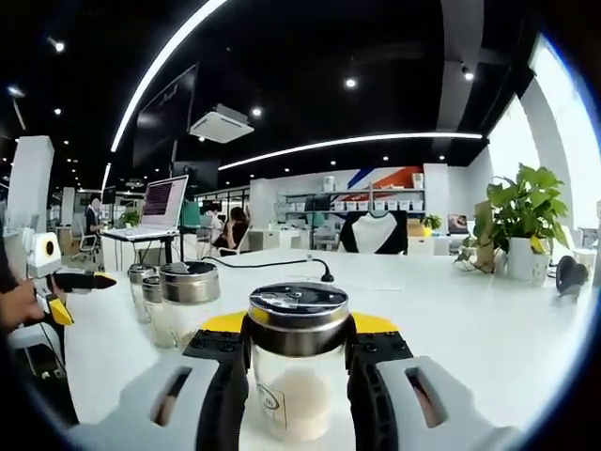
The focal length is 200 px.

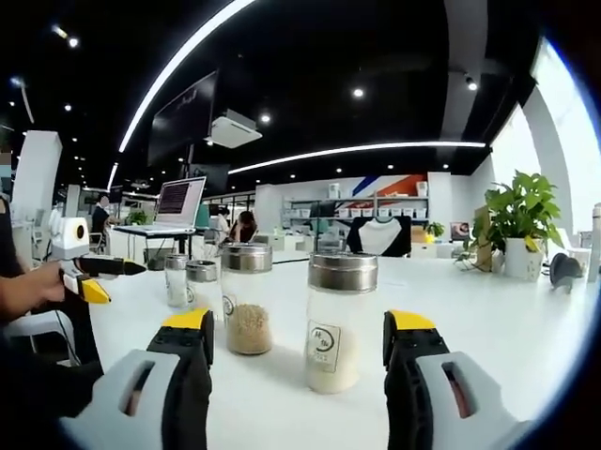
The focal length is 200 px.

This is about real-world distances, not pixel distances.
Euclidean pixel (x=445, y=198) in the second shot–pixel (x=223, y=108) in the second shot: 5.10m
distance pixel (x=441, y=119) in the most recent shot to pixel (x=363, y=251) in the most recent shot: 3.24m
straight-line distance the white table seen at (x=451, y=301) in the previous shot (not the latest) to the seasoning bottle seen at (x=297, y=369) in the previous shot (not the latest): 0.41m
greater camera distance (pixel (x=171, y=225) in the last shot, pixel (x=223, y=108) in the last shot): pixel (x=223, y=108) in the last shot
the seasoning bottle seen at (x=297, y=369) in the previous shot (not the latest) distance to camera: 0.08m
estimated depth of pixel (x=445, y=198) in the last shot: 3.85m
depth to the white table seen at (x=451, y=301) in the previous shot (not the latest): 0.31m
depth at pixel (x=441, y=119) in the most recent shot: 2.49m
